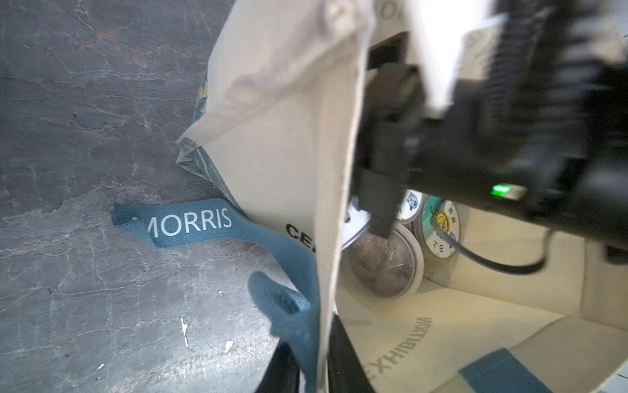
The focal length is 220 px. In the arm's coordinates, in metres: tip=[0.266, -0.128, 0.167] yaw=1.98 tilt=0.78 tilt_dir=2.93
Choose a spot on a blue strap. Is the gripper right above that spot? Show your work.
Blue strap: pixel (190, 223)
Spot straight below the gripper: (236, 269)
Offset right in the image ≈ -0.045 m
Offset up in the image ≈ 0.044 m
Image right, in the arm's axes = (cos(yaw), sin(yaw)) = (cos(1.98), sin(1.98)) = (-0.398, 0.917)
Image up, in the arm's axes = (-sin(yaw), cos(yaw)) = (-0.917, -0.398)
Move = offset right * image right + offset up * image up = -0.045 * (-0.398, 0.917) + 0.044 * (-0.917, -0.398) = (-0.022, -0.059) m
Goal = tip + move = (0.266, -0.128) + (-0.022, -0.059) = (0.244, -0.187) m
Distance to move = sqrt((-0.022)^2 + (-0.059)^2) = 0.063 m
Lined up (within 0.02 m)? 0.063 >= 0.02, so no
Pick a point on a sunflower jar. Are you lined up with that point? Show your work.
Sunflower jar: pixel (440, 224)
Spot straight below the gripper: (236, 269)
Offset right in the image ≈ 0.210 m
Offset up in the image ≈ 0.043 m
Image right, in the arm's axes = (cos(yaw), sin(yaw)) = (cos(1.98), sin(1.98)) = (-0.398, 0.917)
Image up, in the arm's axes = (-sin(yaw), cos(yaw)) = (-0.917, -0.398)
Move = offset right * image right + offset up * image up = 0.210 * (-0.398, 0.917) + 0.043 * (-0.917, -0.398) = (-0.123, 0.175) m
Goal = tip + move = (0.266, -0.128) + (-0.123, 0.175) = (0.143, 0.047) m
Distance to move = sqrt((-0.123)^2 + 0.175^2) = 0.214 m
Lined up (within 0.02 m)? 0.214 >= 0.02, so no
